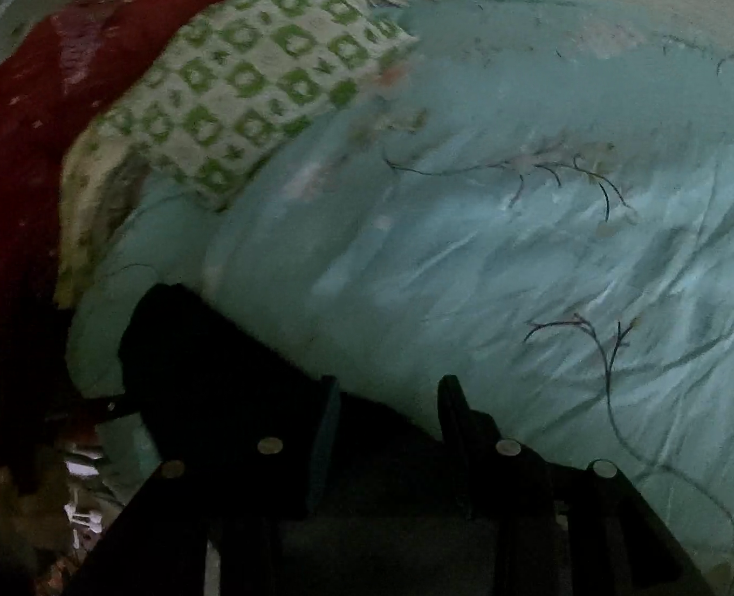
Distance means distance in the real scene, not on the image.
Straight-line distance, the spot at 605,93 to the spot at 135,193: 20 inches.
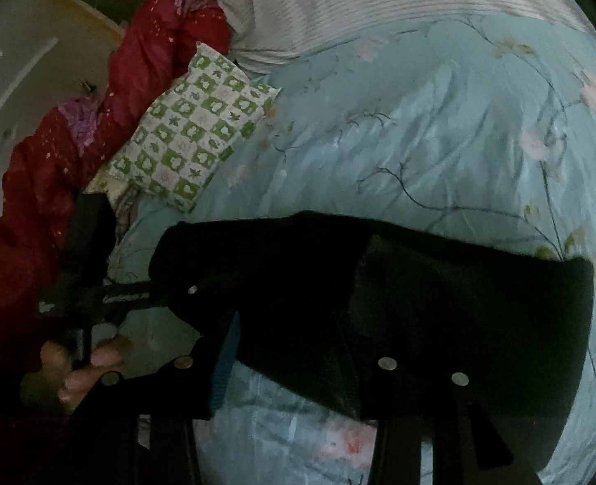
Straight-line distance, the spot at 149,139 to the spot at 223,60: 9 inches.
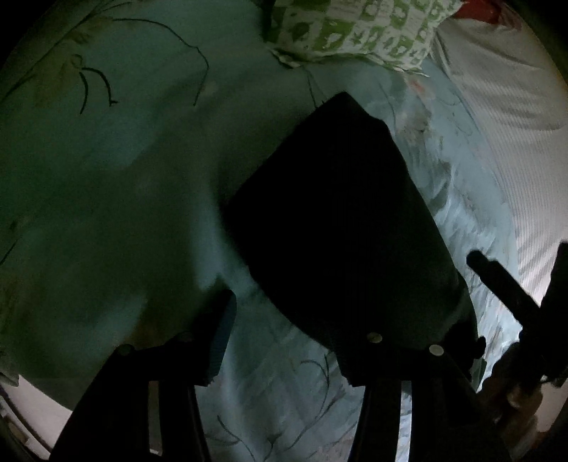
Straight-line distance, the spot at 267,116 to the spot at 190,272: 5 inches.
